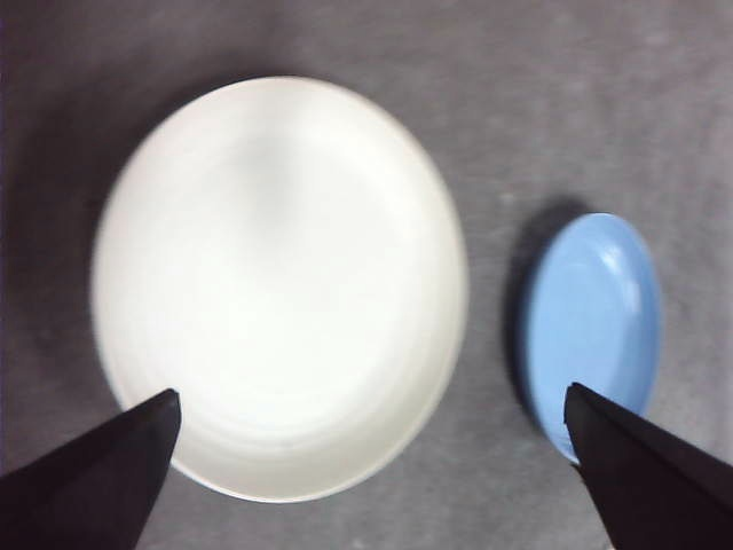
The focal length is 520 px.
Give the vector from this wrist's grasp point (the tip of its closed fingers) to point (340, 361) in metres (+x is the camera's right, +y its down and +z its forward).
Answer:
(-0.021, 0.019, 0.170)

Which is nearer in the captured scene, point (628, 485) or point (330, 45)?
point (628, 485)

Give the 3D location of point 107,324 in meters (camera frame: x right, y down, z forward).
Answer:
(-0.112, 0.021, 0.218)

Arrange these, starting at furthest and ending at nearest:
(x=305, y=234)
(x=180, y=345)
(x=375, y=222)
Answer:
(x=375, y=222)
(x=305, y=234)
(x=180, y=345)

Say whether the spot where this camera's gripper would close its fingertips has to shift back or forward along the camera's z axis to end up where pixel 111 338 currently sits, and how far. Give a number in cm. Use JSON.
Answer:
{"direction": "forward", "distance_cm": 9.6}

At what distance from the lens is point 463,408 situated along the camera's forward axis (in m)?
0.355

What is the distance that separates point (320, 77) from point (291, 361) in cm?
15.5

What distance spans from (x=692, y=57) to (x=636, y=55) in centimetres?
13.8

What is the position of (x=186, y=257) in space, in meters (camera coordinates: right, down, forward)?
(-0.087, -0.008, 0.239)

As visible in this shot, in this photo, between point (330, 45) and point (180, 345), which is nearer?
point (180, 345)

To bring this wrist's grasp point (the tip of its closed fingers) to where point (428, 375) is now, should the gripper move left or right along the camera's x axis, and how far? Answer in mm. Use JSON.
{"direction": "right", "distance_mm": 33}

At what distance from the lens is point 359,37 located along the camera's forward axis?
0.993 feet

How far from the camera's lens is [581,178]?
17.55 inches

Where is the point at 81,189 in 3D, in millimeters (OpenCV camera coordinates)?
(-120, -35, 215)

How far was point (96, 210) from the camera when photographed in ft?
0.715

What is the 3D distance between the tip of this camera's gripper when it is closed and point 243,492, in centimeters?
14.8

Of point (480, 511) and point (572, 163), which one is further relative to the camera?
point (572, 163)

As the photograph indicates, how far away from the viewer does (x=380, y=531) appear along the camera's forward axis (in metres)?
0.315

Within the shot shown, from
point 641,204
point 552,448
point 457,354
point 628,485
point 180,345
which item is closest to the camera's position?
point 628,485

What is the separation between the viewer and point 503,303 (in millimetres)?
381

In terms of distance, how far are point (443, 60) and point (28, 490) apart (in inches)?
13.10

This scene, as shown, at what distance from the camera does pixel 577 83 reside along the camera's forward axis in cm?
44.3

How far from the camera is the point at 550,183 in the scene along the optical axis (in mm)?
417

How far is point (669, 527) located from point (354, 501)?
24.3 cm

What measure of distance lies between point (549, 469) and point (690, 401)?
274mm

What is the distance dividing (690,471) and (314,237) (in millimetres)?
222

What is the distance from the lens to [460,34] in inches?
13.96
